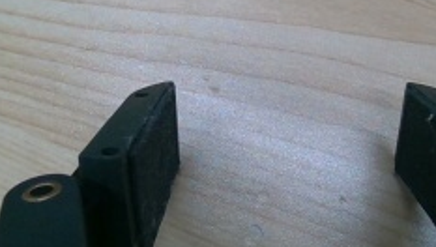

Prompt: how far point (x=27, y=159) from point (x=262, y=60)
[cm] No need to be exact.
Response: The distance is about 7 cm.

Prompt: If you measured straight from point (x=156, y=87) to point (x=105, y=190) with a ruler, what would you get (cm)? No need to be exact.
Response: Looks like 3 cm.

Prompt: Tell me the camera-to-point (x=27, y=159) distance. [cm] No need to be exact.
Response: The camera is 12 cm from point (x=27, y=159).

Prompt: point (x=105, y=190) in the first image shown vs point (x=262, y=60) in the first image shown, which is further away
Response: It would be point (x=262, y=60) in the first image shown.

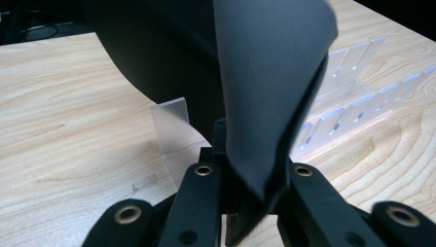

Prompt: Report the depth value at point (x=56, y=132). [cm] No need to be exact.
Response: 24 cm from the camera.

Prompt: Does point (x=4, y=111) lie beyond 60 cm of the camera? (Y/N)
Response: N

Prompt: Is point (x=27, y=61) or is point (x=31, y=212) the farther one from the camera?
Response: point (x=27, y=61)

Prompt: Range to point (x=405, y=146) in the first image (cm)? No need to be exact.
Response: Approximately 9 cm.

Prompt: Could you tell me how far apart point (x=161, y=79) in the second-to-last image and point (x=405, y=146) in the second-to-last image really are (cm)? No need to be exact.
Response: Around 7 cm.

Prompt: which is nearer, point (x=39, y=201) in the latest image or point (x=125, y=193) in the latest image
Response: Point (x=39, y=201) in the latest image.

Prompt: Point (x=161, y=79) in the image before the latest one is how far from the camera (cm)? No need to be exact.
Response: Maybe 12 cm.

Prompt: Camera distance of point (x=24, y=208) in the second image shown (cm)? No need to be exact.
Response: Around 17 cm.

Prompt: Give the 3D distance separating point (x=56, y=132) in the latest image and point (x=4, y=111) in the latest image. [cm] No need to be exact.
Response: 5 cm or so.

